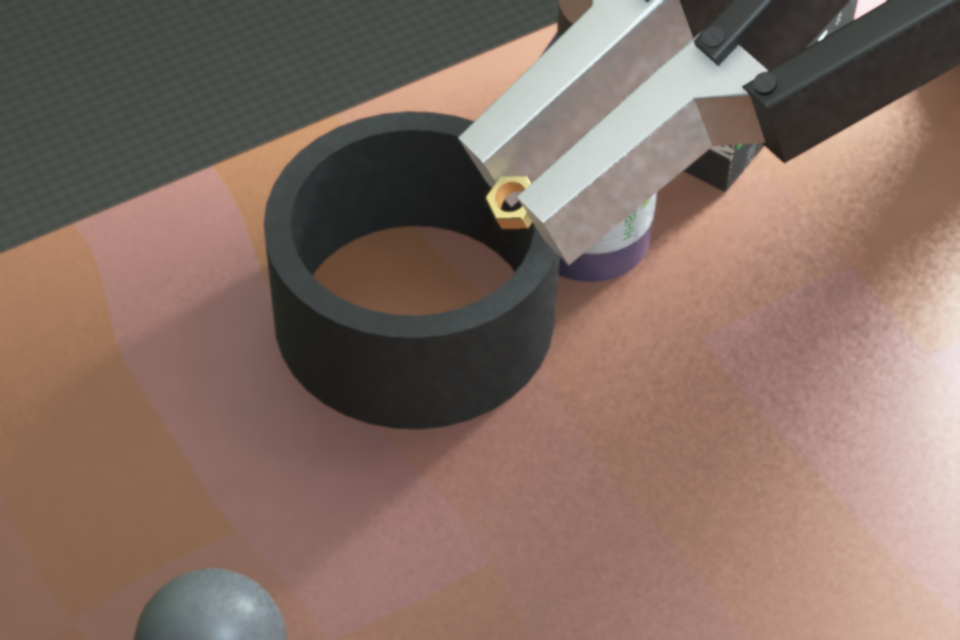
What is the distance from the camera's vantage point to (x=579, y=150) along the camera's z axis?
393 millimetres

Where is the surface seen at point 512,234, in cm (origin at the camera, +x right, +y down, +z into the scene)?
(1.1, -2.8, 64.9)

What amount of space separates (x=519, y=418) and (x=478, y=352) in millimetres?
37

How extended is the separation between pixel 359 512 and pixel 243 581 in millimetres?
66

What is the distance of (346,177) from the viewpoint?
2.106ft

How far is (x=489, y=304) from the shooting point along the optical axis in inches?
23.29

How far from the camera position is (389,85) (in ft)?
5.61

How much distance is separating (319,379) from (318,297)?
0.04 metres

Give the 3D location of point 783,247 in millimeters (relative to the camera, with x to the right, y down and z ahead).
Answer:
(103, -25, 670)

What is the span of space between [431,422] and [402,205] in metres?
0.08

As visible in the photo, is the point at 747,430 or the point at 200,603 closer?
the point at 200,603

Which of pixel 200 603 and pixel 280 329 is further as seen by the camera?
pixel 280 329

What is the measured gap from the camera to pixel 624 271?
660 mm

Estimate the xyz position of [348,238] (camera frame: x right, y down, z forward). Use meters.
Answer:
(-0.045, -0.028, 0.666)

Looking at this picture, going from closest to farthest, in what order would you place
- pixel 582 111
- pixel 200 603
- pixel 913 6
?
1. pixel 913 6
2. pixel 582 111
3. pixel 200 603

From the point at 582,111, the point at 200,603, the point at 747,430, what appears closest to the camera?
the point at 582,111

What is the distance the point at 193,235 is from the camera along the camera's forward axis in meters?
0.67

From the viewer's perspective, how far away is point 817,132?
401 mm

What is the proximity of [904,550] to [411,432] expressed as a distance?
0.16 meters

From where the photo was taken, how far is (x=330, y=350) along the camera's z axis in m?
0.60

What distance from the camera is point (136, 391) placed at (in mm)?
629

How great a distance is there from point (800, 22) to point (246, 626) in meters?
0.23
